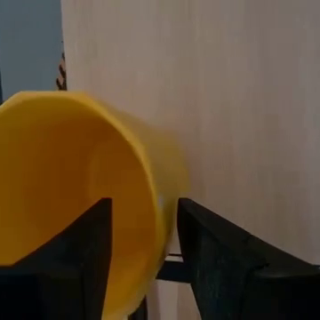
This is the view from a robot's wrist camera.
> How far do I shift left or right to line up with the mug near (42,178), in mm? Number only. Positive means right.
-53
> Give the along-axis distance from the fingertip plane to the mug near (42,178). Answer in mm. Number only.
43
